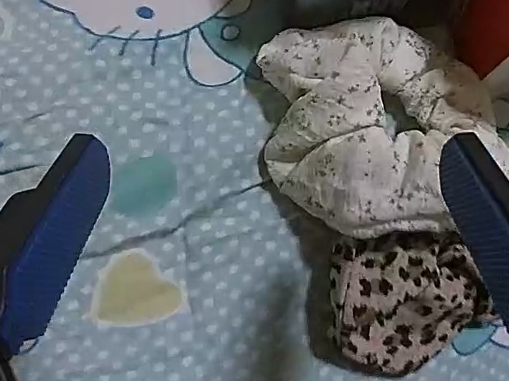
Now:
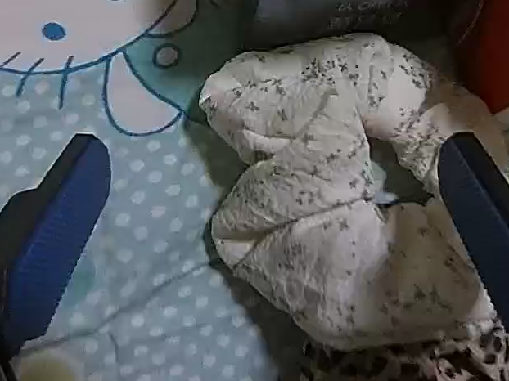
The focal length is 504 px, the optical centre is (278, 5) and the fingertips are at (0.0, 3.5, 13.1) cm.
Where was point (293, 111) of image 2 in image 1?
[325, 57]
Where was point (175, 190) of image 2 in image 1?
[238, 123]
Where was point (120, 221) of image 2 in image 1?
[197, 144]
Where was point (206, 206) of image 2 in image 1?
[261, 136]
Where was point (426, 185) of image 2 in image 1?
[427, 128]
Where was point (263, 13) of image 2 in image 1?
out of view
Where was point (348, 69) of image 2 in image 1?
[365, 39]
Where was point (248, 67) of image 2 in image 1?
[291, 37]
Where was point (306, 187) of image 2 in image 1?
[334, 112]
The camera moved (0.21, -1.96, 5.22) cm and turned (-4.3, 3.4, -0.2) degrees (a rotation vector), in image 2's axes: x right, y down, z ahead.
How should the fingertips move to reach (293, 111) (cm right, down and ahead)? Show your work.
Same point in image 1: (325, 57)
Lens distortion: small
With the camera's turn undone = (325, 57) rotated by (4.3, -3.4, 0.2) degrees = (295, 19)
Parallax in y = 19 - 111 = -92 px
Pixels from centre = 19 - 5 = 14 px
Depth = (focal length · move down - pixels from centre · move ahead) / parallax = (504 · (-1.96) - 14 · 5.22) / (-92) = (-987.84 - 73.08) / (-92) = -1060.92 / (-92) = 11.5 cm
Right of the camera = (x - centre x) · depth / focal length = (293 - 278) · 11.5 / 504 = 0.3 cm
Down from the camera = (y - centre y) · depth / focal length = (111 - 5) · 11.5 / 504 = 2.4 cm
Offset = (right, down, depth) - fingertips = (0.3, 2.4, 11.5) - (0.0, 3.5, 13.1) = (0.3, -1.1, -1.6) cm
Would the fingertips close on that exact spot? maybe
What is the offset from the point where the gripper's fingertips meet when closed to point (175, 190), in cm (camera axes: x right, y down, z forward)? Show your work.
Same point in image 1: (238, 123)
Lens distortion: too large to triangulate
Depth by eye ≈ 12.6 cm
Right of the camera ≈ -2.7 cm
Down from the camera ≈ 4.9 cm
Offset = (right, down, depth) - fingertips = (-2.7, 4.9, 12.6) - (0.0, 3.5, 13.1) = (-2.7, 1.4, -0.5) cm
Would the fingertips close on that exact spot? maybe
